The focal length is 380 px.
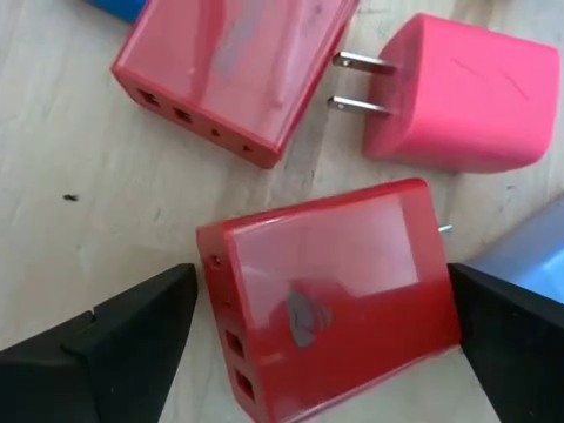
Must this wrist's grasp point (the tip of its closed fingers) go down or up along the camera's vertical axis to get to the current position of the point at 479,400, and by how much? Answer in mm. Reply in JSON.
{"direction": "down", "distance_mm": 42}

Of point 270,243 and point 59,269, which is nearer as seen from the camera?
point 270,243

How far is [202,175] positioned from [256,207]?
1.8 centimetres

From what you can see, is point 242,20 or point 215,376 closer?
point 242,20

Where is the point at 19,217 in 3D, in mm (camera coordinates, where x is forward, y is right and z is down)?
(104, -72, 2)

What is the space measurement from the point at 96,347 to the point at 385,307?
61 mm

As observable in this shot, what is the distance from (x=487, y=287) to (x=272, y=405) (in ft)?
0.182

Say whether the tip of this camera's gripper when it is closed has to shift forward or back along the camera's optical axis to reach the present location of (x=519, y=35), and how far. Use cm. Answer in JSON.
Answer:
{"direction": "forward", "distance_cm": 2.0}

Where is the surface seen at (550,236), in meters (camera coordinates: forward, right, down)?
(0.110, 0.079, 0.007)

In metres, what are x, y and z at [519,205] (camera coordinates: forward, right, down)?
(0.126, 0.080, -0.002)

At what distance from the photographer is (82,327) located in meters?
0.066

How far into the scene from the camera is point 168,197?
110 mm

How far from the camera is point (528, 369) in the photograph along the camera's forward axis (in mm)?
73

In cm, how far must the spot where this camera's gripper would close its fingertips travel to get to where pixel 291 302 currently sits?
2.7

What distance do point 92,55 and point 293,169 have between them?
0.067 meters

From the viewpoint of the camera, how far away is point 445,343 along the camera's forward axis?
93 mm

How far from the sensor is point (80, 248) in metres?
0.106

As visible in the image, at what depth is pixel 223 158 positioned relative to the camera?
112mm

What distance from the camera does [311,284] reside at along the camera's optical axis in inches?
3.34

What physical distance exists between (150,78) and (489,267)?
0.106 meters

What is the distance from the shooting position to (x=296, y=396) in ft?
0.274

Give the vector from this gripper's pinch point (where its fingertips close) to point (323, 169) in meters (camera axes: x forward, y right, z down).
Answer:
(0.007, 0.002, -0.032)

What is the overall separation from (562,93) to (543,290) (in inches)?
2.98

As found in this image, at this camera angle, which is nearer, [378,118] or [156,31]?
[156,31]

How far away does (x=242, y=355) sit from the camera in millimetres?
91
